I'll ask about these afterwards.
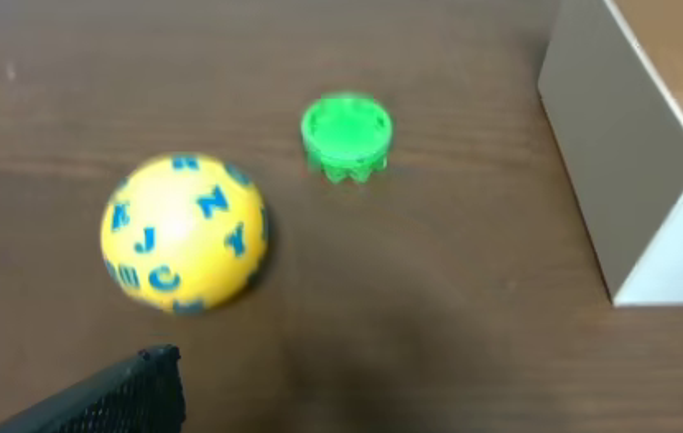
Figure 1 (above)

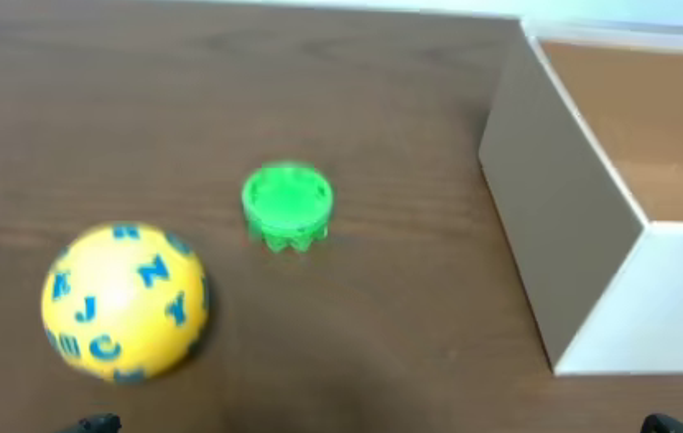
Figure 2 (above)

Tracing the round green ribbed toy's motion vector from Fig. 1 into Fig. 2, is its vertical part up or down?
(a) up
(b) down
(b) down
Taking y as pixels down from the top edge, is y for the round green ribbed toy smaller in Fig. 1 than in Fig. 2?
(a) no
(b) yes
(b) yes
